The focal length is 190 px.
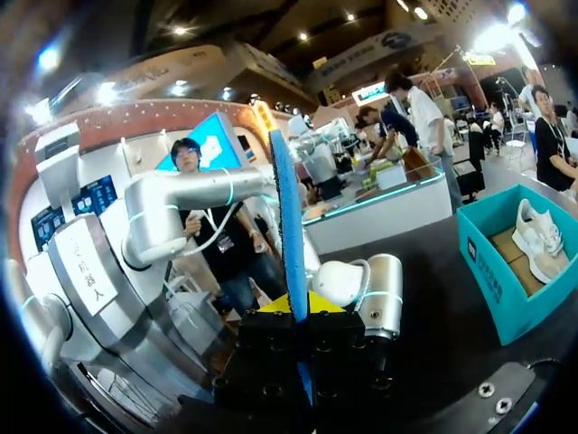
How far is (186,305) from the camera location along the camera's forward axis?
39.47 inches

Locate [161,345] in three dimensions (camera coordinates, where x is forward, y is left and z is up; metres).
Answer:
(0.431, 0.507, -0.444)

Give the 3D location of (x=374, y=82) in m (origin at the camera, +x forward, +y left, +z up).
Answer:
(4.821, -2.454, 4.733)

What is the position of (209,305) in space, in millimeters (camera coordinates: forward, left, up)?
(1054, 608, -541)

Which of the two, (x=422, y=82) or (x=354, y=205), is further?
(x=422, y=82)

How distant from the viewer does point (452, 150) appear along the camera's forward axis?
101.4cm

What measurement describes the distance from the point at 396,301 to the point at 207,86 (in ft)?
15.08

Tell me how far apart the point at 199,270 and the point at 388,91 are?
3051mm

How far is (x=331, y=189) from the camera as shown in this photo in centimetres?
194.7

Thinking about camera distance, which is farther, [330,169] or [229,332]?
[330,169]

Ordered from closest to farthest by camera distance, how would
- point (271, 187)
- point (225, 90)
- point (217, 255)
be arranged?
1. point (271, 187)
2. point (217, 255)
3. point (225, 90)

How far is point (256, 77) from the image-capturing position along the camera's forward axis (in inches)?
143.60

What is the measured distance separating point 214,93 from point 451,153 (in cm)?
443.2

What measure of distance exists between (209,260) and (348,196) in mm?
1111

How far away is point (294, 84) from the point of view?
16.918 ft

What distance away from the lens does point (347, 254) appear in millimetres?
793

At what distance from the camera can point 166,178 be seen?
12.43 inches

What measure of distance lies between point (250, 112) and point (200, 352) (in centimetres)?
511.6

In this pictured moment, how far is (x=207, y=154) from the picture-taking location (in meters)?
1.29

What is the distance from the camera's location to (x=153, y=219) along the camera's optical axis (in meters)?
0.28

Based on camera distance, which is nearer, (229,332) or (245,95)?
(229,332)

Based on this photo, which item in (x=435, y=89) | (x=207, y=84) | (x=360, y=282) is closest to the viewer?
(x=360, y=282)

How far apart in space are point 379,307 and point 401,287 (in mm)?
84
